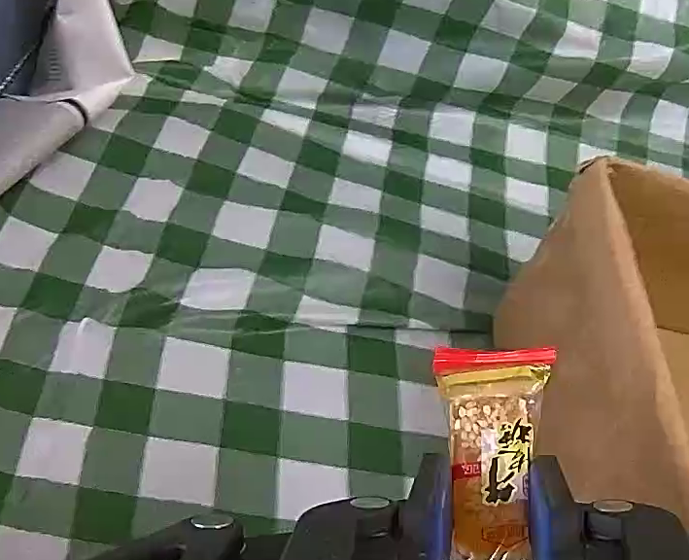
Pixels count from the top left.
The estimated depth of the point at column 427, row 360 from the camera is 39.6 cm.
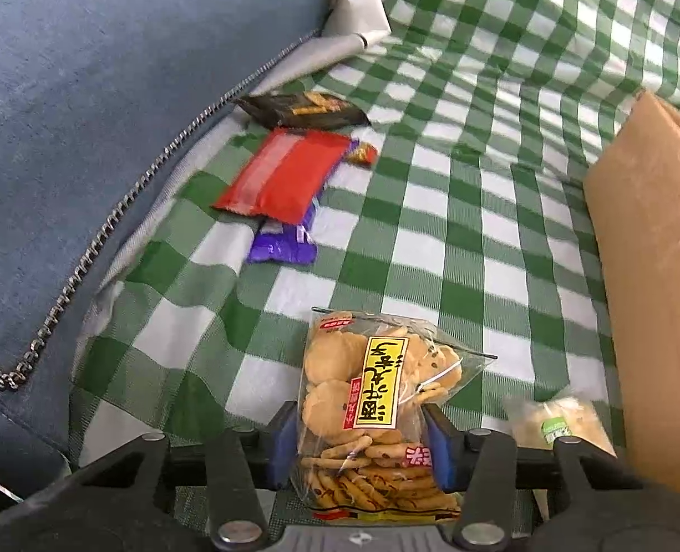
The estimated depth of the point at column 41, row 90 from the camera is 11.7 cm.
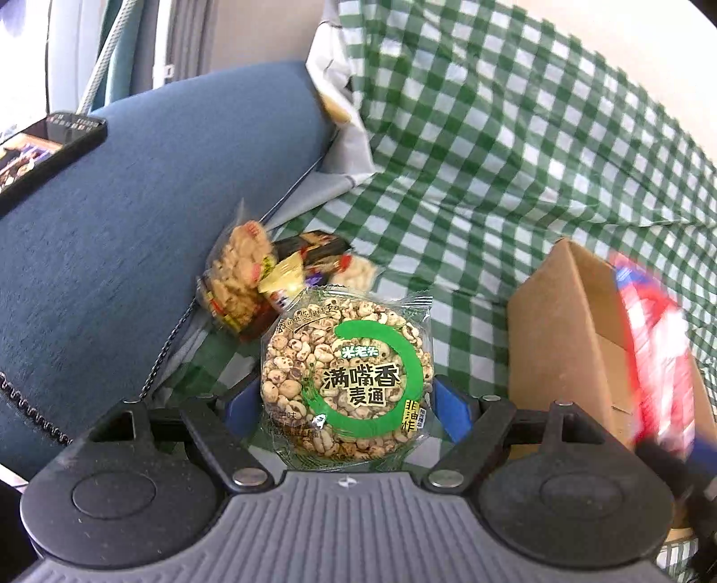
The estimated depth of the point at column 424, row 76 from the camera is 44.3 cm.
